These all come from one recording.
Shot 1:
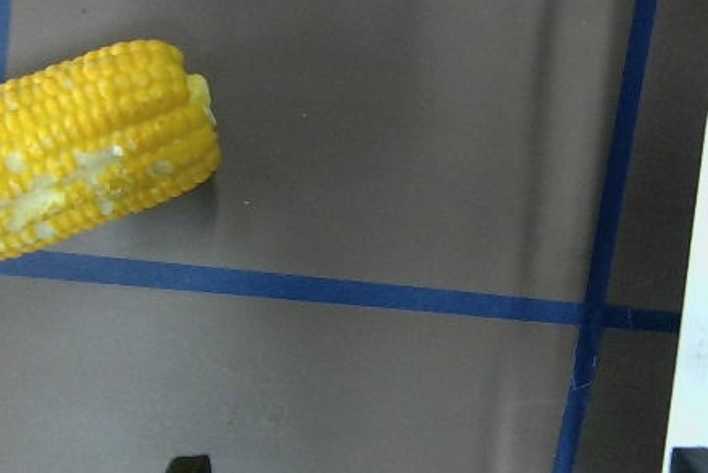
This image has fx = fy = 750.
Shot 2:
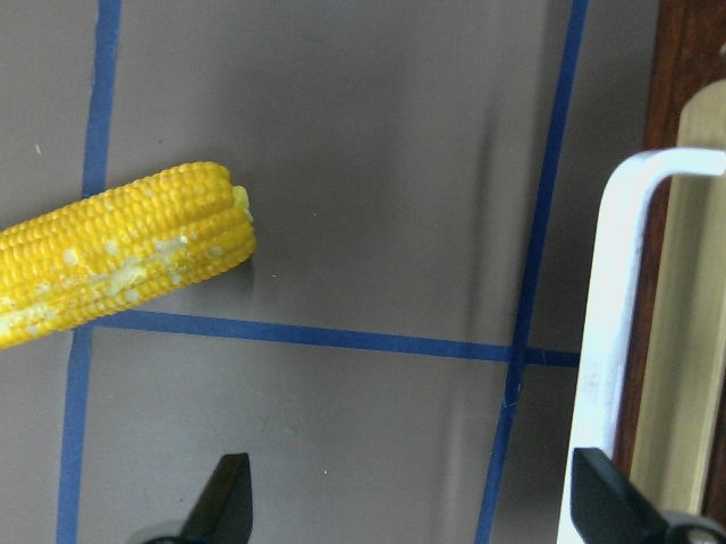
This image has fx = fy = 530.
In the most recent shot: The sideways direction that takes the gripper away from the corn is right.
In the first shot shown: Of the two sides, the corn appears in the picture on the left.
